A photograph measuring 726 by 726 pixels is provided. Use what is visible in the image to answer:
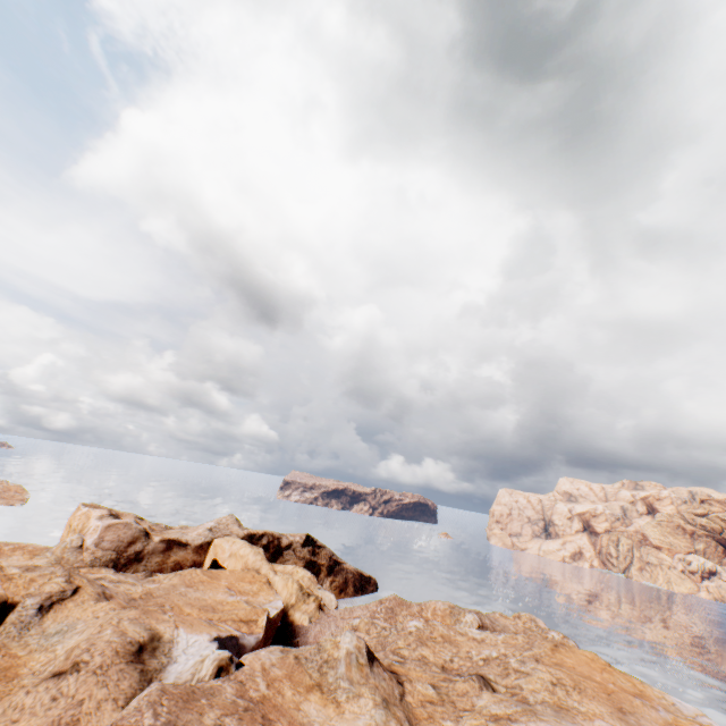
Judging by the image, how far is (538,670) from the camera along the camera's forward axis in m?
24.4

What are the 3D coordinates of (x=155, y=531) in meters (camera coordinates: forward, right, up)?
(55.38, -31.58, -25.70)

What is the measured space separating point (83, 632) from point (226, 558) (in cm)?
2862

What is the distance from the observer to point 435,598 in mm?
75375

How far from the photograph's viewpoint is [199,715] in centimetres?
1502

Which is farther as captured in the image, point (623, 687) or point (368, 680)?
point (623, 687)

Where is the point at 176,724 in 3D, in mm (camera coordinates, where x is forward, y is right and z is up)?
(14156, -7277, -14090)

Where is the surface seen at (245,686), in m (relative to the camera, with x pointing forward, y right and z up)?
(17.98, -5.82, -16.05)

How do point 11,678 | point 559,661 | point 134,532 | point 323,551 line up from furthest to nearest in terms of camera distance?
point 323,551 → point 134,532 → point 559,661 → point 11,678

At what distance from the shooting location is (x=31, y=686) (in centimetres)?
1731

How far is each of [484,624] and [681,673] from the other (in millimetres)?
46611

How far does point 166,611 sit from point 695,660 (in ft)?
308

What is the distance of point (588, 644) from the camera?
212ft

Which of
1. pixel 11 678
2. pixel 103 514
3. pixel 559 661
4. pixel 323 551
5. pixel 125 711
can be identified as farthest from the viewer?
pixel 323 551

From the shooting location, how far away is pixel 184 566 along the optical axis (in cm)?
4900

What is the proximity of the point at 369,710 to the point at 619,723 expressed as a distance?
47.7ft

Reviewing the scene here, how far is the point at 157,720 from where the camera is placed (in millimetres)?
13961

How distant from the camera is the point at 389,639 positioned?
30.9 m

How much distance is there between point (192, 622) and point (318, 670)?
8779mm

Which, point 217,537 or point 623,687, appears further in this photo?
point 217,537

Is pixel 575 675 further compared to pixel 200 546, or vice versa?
pixel 200 546

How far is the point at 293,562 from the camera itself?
205 feet

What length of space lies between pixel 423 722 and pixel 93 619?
69.4 ft
